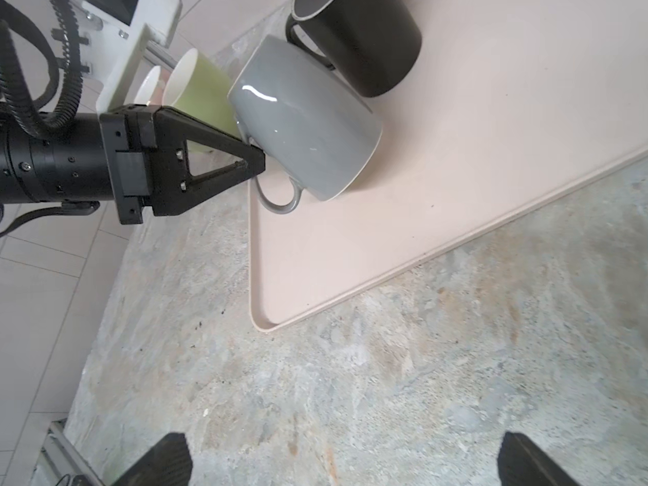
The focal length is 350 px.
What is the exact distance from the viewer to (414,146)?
11.82 inches

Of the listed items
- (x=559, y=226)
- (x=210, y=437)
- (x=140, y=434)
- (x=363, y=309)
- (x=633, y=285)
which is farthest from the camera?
(x=140, y=434)

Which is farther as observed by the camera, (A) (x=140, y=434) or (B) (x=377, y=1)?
(A) (x=140, y=434)

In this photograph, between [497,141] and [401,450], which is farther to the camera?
[497,141]

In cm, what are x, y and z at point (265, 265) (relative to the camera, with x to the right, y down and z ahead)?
(-6.4, 2.5, 38.6)

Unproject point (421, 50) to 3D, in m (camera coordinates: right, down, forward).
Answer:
(0.094, -0.172, 0.334)

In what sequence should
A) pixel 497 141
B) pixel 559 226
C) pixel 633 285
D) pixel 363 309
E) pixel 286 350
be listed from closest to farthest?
pixel 633 285 < pixel 559 226 < pixel 497 141 < pixel 363 309 < pixel 286 350

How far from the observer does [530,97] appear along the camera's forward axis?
243mm

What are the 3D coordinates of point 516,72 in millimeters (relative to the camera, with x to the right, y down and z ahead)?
(145, -120, 258)

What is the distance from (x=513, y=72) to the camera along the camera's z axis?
259 millimetres

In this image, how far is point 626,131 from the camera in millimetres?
196

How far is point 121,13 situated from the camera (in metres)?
0.224

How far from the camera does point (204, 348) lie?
41.7cm

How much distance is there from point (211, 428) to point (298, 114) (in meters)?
0.304

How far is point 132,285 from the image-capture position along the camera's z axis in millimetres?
629

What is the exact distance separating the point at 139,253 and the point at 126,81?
0.488m

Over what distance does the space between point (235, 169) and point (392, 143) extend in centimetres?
14.3

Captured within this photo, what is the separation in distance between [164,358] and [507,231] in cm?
44.4

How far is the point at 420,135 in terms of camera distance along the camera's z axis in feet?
0.984

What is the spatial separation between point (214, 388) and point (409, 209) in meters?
0.275

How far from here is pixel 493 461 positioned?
188 millimetres

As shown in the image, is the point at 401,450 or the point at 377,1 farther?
the point at 377,1

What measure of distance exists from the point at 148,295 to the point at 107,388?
15.0cm
